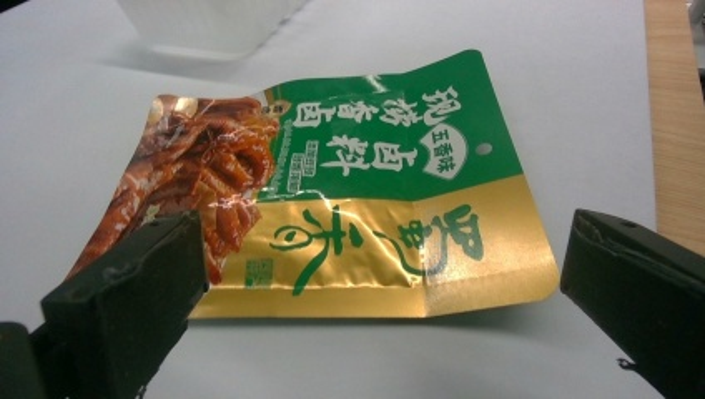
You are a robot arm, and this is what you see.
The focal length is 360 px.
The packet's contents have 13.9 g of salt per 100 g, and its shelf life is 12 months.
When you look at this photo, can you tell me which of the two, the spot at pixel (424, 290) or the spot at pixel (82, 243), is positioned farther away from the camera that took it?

spot at pixel (82, 243)

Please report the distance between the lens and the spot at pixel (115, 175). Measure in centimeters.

24.0

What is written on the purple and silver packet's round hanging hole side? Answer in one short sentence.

The packet is green and gold, not purple and silver, and the side with the hole has Chinese writing on it.

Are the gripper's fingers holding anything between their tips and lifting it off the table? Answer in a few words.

No, nothing is being lifted.

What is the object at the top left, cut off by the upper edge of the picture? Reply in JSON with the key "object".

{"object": "white container"}

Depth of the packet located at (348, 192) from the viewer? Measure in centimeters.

18.8

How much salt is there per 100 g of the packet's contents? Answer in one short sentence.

There are 13.9 g of salt per 100 g.

